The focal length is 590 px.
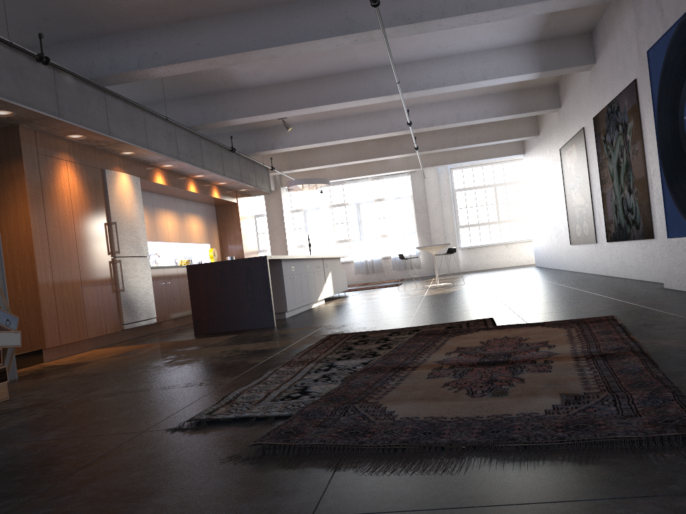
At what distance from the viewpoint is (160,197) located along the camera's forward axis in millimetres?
11097

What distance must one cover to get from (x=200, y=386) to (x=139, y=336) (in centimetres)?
536

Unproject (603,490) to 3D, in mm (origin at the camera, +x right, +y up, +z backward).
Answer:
(646, -604, -1625)

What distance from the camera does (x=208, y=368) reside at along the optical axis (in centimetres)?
480

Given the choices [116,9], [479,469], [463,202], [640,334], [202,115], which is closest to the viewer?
[479,469]

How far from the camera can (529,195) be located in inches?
714

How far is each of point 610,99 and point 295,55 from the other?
4.82m

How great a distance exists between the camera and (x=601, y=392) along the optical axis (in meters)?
2.55

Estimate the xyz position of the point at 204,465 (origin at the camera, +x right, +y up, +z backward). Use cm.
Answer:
(-62, -75, -226)

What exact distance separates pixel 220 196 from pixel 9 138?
6.02 m

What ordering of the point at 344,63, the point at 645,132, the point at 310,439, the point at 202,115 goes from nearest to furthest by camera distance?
the point at 310,439
the point at 645,132
the point at 344,63
the point at 202,115

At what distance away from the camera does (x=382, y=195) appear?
850 inches

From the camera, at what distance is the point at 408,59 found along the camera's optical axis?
9.78 metres

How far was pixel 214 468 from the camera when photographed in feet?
7.26

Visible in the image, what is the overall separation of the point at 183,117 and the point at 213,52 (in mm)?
3361

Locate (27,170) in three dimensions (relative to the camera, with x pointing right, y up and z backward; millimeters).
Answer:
(-3886, 1128, -6756)

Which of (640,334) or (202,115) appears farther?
(202,115)

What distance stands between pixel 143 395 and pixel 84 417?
518mm

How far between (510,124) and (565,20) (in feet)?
21.5

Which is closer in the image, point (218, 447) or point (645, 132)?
point (218, 447)

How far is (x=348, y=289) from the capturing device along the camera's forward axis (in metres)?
17.4

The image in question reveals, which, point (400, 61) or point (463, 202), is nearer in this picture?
point (400, 61)

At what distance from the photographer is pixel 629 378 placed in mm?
2727
